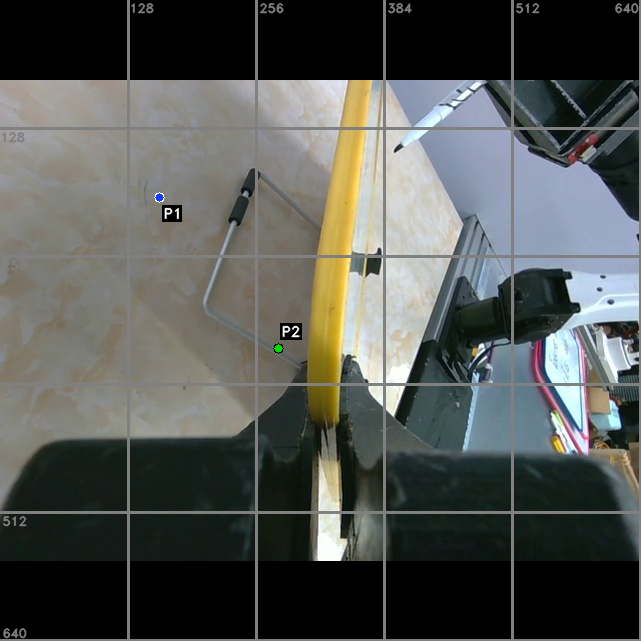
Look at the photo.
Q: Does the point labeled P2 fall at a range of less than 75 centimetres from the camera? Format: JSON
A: {"answer": true}
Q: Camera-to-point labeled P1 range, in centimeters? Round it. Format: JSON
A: {"answer_cm": 27}
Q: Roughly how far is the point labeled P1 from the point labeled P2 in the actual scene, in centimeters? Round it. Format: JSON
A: {"answer_cm": 14}
